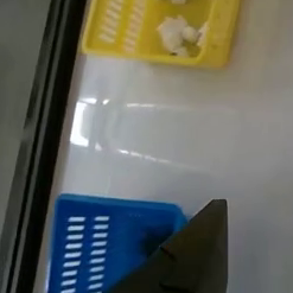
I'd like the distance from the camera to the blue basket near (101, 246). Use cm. 34.1 cm.
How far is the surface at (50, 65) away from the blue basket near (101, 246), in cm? 18.4 cm.
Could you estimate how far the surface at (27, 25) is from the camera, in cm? 192.6 cm.
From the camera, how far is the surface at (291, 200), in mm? 263 mm.
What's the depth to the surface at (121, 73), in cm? 37.2 cm.
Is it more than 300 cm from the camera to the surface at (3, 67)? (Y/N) N.
